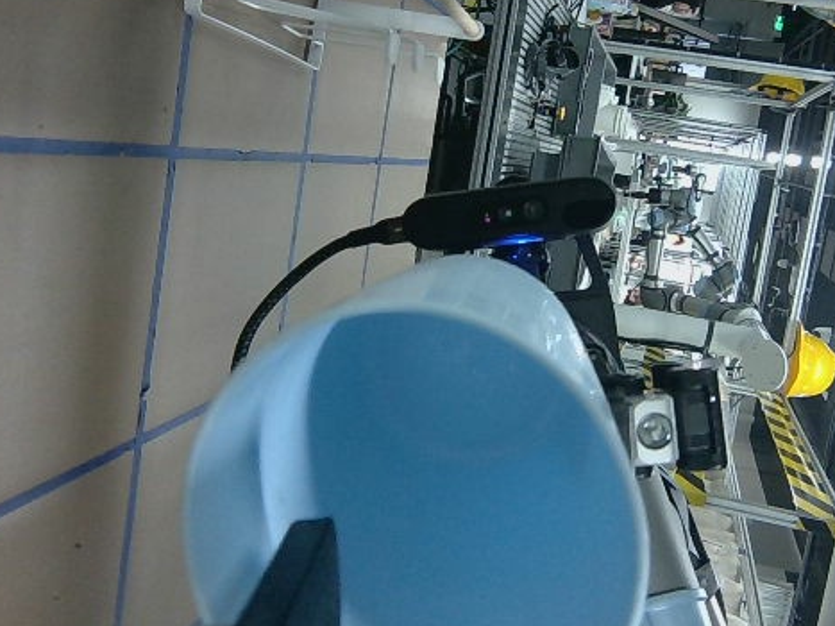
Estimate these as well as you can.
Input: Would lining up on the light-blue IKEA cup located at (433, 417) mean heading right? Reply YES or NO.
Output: NO
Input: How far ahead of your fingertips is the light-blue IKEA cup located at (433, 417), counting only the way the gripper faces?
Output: roughly 0.044 m
